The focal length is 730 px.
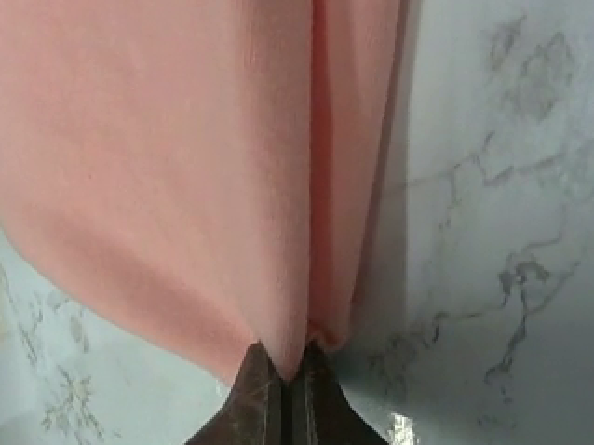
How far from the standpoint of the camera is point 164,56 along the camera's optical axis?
0.148m

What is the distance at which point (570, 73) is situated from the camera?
9.2cm

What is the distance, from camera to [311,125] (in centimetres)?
12.1

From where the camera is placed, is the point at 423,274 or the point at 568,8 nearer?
the point at 568,8

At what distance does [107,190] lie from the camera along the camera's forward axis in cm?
18.2

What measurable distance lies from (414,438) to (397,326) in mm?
23

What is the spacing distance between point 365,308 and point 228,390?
0.207ft

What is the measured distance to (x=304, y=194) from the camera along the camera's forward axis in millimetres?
125

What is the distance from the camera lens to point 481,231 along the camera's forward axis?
0.361ft

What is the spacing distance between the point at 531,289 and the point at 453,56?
0.035 meters

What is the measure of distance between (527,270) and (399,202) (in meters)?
0.025

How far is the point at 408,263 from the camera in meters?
0.123

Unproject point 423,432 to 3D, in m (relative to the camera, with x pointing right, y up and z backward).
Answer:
(0.023, -0.039, -0.133)

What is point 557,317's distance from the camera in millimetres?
104

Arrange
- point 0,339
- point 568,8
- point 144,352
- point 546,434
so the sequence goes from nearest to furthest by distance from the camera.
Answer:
point 568,8 < point 546,434 < point 144,352 < point 0,339

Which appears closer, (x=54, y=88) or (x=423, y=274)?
(x=423, y=274)

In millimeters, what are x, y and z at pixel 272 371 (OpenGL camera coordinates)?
(-4, -26, -127)

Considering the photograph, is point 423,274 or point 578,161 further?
point 423,274

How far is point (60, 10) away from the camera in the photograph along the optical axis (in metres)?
0.172

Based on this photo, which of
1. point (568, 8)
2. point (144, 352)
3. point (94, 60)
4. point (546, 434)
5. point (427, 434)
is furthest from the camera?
point (144, 352)

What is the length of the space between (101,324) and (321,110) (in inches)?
5.47

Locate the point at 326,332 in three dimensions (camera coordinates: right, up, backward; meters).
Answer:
(0.006, -0.021, -0.137)

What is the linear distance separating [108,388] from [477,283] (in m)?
0.167
